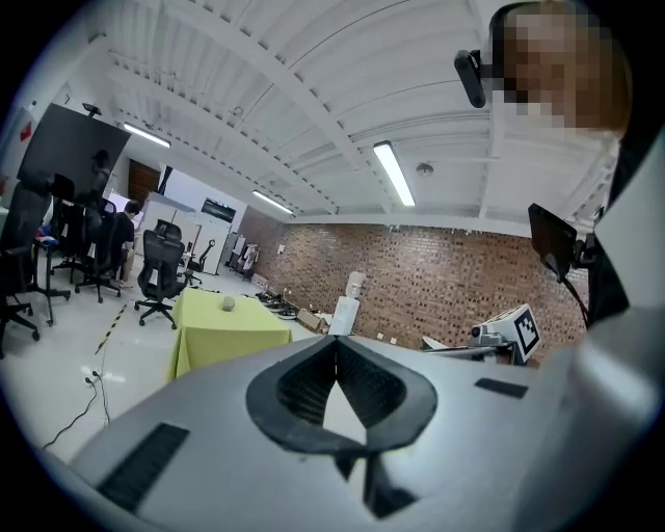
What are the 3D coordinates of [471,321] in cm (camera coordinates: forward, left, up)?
(177.8, -202.9, -88.5)

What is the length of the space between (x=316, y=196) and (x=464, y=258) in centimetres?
321.7

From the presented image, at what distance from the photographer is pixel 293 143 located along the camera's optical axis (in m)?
2.111

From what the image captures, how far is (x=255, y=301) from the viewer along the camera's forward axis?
1255 mm

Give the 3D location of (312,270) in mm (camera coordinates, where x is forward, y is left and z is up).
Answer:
(3952, 514, -238)

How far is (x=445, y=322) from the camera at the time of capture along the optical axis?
2.002 m

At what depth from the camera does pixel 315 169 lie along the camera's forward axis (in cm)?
268.7

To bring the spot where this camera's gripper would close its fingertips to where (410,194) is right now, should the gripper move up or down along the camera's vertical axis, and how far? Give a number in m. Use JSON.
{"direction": "up", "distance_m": 0.960}

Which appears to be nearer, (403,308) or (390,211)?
(403,308)

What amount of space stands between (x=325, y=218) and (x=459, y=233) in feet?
10.188

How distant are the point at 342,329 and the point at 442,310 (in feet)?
5.543

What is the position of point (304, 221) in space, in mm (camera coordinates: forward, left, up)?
(4675, 839, 1207)

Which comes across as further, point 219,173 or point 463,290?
point 219,173

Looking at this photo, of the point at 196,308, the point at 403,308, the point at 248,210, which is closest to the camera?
the point at 196,308

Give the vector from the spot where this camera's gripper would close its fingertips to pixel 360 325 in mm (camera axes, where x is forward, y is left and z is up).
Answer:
(2708, -511, -1166)

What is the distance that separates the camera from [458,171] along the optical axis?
161.7cm

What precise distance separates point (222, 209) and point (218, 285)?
547.9cm

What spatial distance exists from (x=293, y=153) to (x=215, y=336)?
280.8 cm

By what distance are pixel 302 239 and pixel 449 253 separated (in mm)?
3632

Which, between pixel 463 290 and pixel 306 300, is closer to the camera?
pixel 463 290

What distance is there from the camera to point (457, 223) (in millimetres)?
2196

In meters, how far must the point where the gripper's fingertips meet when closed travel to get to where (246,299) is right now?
1.349

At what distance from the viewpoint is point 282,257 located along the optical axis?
488.8cm

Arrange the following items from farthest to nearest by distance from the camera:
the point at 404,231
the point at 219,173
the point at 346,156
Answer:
the point at 219,173, the point at 404,231, the point at 346,156

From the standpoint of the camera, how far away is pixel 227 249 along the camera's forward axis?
741.3cm

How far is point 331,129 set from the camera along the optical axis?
1.554m

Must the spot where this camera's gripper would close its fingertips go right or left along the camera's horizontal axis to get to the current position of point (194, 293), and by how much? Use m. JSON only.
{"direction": "left", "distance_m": 0.970}
